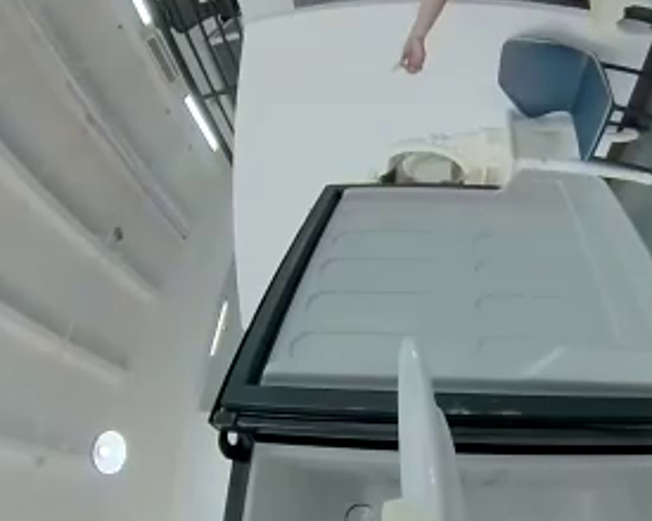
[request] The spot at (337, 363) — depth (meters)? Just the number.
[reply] 0.304
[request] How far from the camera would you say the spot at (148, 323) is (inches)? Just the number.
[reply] 229.6
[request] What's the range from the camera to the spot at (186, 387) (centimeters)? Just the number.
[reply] 511.1
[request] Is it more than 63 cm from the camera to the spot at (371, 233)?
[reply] no
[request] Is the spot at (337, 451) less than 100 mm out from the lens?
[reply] no
